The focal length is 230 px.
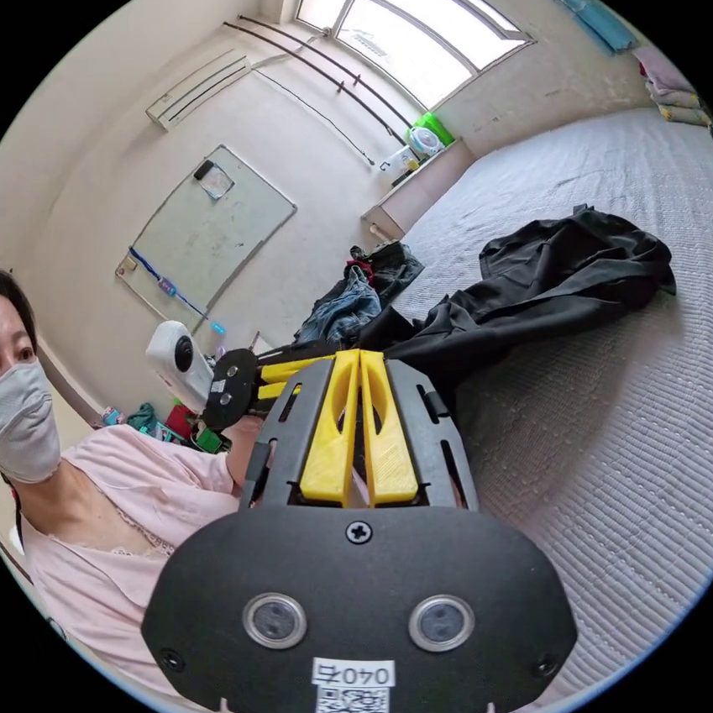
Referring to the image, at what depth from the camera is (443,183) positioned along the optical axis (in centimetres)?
168.4

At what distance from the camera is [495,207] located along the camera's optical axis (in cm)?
79.6

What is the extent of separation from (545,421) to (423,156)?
2.474 metres

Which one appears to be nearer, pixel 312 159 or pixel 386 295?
pixel 386 295

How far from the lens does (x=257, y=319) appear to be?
188.9cm

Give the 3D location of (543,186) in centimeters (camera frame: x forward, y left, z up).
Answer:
(59.4, -74.6, 66.9)

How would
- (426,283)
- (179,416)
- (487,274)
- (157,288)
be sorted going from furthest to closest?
(179,416) > (157,288) > (426,283) > (487,274)

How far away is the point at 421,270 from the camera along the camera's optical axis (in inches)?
36.56

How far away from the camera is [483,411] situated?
339 mm

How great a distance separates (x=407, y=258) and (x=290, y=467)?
1.037 m

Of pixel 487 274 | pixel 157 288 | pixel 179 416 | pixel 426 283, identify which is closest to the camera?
pixel 487 274

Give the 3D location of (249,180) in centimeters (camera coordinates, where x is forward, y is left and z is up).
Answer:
(152.1, 92.1, 148.0)

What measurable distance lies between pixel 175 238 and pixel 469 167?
9.128 ft

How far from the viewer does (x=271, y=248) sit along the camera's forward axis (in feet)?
5.786

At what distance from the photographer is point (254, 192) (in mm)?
1570

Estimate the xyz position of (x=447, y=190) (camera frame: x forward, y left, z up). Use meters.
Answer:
(1.708, -0.822, 1.504)

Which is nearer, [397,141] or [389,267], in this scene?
[389,267]

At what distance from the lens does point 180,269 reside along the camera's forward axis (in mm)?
1540

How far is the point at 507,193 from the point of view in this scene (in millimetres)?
787

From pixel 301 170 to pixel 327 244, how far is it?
74.3 cm

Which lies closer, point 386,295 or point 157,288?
point 386,295

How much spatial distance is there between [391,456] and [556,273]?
0.531 meters

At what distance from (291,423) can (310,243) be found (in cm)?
206.8
